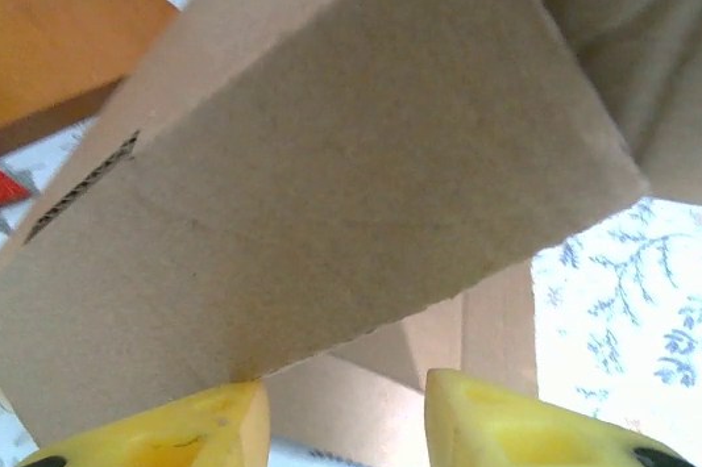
Laterally, the wooden block at (25, 37) lies away from the gripper tips by 14.1 centimetres to the left.
Pointing the fingers straight at the box at (365, 124) calls for a shift of 0.1 centimetres to the right and 5.4 centimetres up.
Only counting the approach direction, the wooden block at (25, 37) is forward of the fingertip plane by 16.6 centimetres.
In the camera picture, the vertical way to aim at the wooden block at (25, 37) is up.
The box at (365, 124) is at a depth of 6.2 centimetres.
